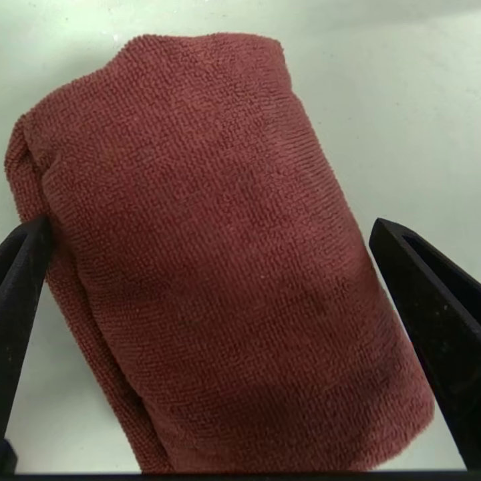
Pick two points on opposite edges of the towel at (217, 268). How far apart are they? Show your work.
Real size ~ 8.2 cm
Opposite edges: (72, 332), (349, 211)
Size in the image = sqrt((349 - 72)**2 + (332 - 211)**2) = 302 px
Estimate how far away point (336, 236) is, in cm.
10.6
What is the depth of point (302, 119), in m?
0.114
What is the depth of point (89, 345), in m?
0.122
